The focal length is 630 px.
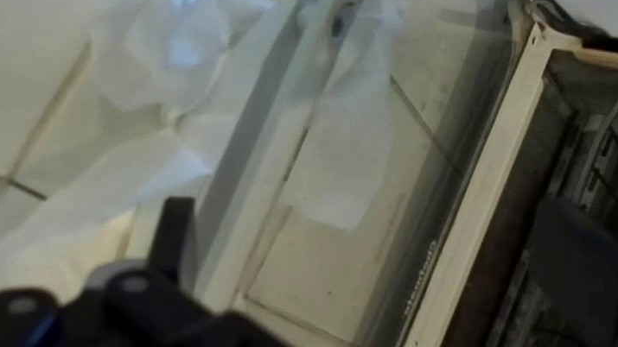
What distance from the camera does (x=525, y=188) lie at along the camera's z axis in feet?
1.192

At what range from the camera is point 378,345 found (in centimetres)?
33.4

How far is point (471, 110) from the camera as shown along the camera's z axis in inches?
14.14

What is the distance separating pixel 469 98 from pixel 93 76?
236 millimetres

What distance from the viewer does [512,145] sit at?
0.323 metres

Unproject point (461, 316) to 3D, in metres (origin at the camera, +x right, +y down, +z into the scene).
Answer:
(0.079, 0.074, 0.342)

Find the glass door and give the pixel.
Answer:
(334, 267)

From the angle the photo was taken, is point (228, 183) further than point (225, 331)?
Yes

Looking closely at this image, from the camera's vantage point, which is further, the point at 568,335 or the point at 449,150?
the point at 568,335

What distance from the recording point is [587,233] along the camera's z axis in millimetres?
144

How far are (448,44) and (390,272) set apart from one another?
12.0 cm

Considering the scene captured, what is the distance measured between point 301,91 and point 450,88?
173 millimetres

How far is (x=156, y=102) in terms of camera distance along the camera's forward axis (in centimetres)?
18.0

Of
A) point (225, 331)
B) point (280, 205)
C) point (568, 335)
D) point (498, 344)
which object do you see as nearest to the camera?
point (225, 331)

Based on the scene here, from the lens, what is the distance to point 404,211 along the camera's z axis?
0.331m

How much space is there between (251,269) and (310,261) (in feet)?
0.127

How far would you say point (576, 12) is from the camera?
1.022 feet

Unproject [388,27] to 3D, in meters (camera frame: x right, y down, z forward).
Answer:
(0.030, -0.056, 0.245)
